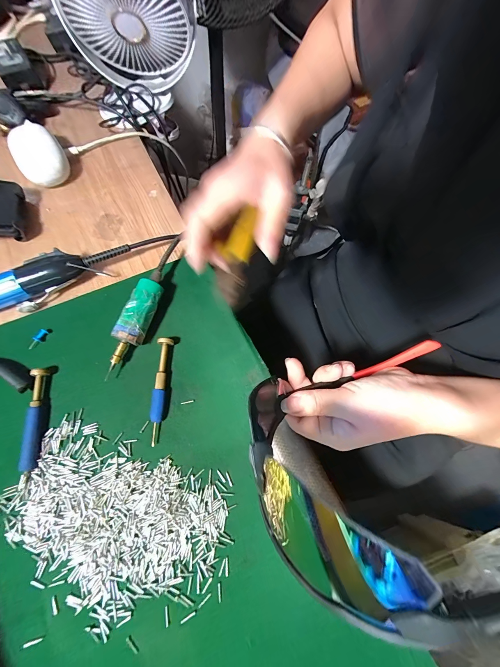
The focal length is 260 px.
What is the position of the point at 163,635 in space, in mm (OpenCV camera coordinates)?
(-64, 224, 196)

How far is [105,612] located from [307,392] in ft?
0.736

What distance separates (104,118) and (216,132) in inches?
29.06

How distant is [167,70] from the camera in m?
0.396

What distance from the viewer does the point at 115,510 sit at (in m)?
0.221

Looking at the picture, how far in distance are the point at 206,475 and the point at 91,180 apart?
0.384 m

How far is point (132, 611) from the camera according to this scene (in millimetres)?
200

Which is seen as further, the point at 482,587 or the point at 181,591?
the point at 482,587

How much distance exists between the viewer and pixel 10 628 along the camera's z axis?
0.645 feet

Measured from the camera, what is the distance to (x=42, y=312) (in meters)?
0.281

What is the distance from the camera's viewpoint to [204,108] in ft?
3.700

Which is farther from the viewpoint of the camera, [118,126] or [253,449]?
[118,126]

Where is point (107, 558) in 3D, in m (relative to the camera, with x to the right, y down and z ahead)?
(-0.113, 0.178, 0.209)

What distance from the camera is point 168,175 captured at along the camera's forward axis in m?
0.458

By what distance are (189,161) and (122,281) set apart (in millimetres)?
1347

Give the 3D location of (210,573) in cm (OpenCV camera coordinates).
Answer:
(-3.1, 18.9, 20.9)

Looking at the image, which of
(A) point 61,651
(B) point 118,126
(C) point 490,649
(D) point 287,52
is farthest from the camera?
(D) point 287,52

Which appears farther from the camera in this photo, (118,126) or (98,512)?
(118,126)

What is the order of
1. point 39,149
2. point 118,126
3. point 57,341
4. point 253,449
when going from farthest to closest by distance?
point 118,126, point 39,149, point 57,341, point 253,449

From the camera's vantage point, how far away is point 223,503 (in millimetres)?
226

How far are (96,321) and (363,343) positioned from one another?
0.320 m

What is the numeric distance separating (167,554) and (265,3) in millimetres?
1051

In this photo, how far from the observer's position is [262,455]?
147mm
